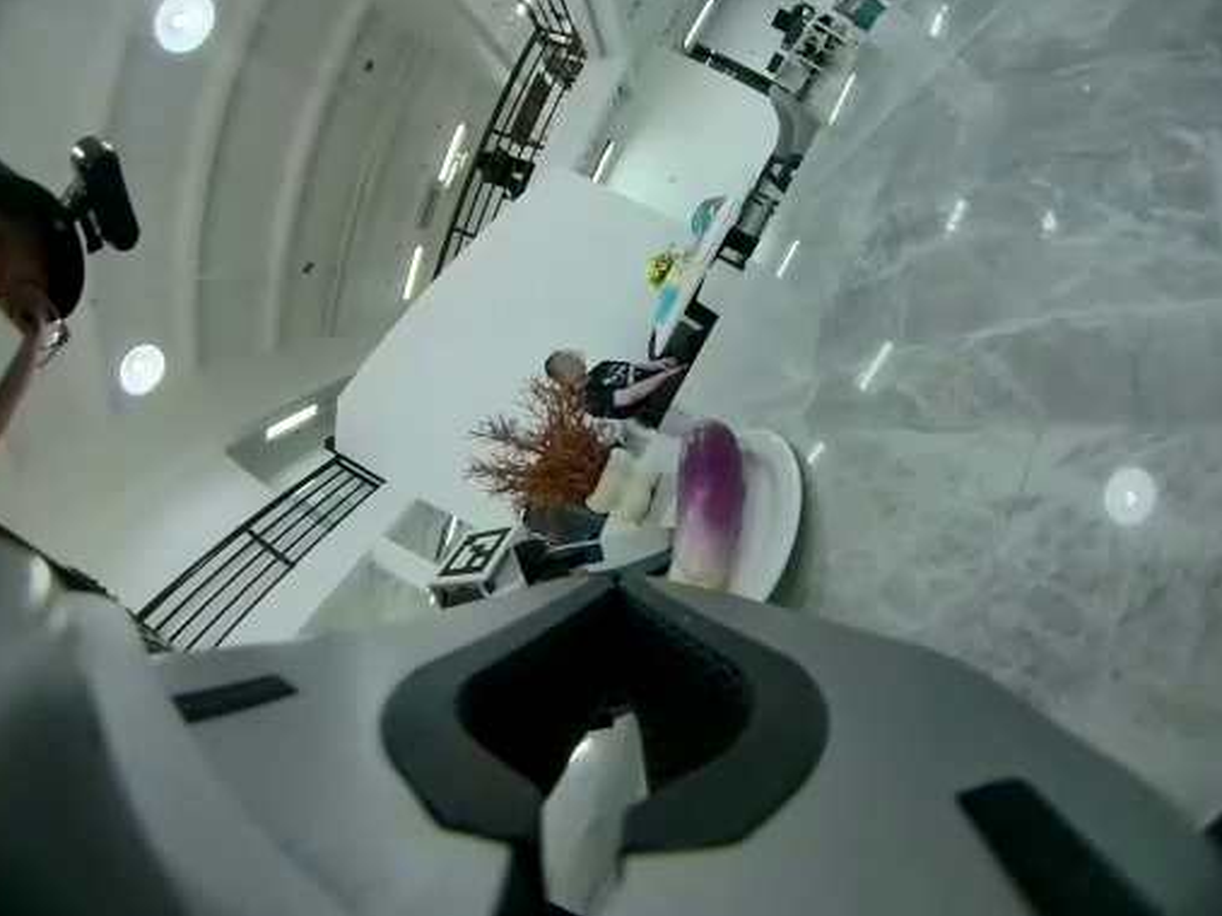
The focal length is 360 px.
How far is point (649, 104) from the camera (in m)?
4.83
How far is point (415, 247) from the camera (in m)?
7.35
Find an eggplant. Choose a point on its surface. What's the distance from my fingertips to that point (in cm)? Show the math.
Where the fingertips would meet: pixel (599, 578), depth ≈ 10.7 cm
Eggplant: pixel (709, 480), depth ≈ 26.5 cm
Forward = object depth − fingertip depth = 26.5 − 10.7 = 15.8 cm
Right of the fingertips ≈ 7.2 cm
Down from the fingertips ≈ 0.2 cm
Total distance = √(forward² + right² + down²) = √(15.8² + 7.2² + 0.2²) = 17.4 cm
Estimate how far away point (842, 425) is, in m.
0.21
